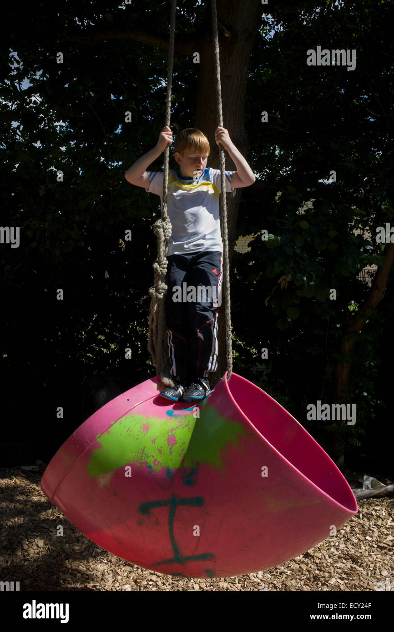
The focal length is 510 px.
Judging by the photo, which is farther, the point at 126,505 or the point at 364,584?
the point at 364,584

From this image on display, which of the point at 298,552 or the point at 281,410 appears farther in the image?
the point at 281,410

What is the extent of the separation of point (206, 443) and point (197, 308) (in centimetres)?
87

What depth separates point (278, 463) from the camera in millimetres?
1943

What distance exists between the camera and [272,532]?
6.57 feet

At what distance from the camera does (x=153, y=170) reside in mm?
4707

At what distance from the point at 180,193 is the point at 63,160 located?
7.90 feet

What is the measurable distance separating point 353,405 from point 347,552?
151 cm

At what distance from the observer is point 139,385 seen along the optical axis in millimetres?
2693

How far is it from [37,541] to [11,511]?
21.8 inches

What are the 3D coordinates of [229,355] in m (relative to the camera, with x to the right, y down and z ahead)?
(0.16, 0.19, 2.46)

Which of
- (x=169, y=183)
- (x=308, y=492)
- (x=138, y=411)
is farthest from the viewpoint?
(x=169, y=183)

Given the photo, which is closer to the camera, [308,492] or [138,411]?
[308,492]

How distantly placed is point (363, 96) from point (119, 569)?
15.4ft

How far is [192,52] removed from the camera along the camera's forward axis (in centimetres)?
439

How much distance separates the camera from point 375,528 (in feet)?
14.4

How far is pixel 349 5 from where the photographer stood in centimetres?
466

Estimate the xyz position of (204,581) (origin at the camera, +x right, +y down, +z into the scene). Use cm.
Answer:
(5, 183, 354)

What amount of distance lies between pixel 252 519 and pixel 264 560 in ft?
0.90

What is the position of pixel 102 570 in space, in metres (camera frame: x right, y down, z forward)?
(-0.68, 1.82, 3.65)

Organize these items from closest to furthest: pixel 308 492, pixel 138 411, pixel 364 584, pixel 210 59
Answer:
pixel 308 492, pixel 138 411, pixel 364 584, pixel 210 59

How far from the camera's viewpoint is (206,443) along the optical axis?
209 cm

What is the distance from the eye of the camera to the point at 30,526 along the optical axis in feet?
13.8
